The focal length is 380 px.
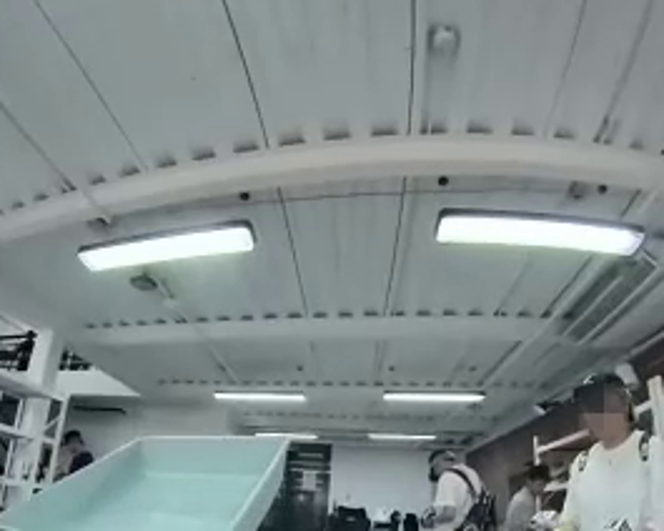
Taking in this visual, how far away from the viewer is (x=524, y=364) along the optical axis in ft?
14.706

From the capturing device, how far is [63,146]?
6.302 feet

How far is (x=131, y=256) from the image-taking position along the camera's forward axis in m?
2.226

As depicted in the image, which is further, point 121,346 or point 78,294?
point 121,346

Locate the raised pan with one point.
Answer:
(156, 499)

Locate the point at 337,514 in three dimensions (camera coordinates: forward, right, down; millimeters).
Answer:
(4006, 225, 2954)

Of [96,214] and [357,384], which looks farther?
[357,384]

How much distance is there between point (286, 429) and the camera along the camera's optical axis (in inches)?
214.52

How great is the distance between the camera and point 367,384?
5287 millimetres

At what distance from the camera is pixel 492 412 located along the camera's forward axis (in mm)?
5659

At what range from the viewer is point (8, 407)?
4.505m

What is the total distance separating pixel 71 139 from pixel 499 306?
3583 mm

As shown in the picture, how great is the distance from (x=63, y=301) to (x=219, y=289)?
5.786ft

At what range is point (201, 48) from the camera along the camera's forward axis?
165.1 cm

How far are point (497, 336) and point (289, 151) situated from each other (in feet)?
8.834

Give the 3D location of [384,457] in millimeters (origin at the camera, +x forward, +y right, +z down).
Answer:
(5621, 973, 2932)

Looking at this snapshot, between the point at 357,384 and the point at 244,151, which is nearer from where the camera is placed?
the point at 244,151

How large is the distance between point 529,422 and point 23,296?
6.582 m
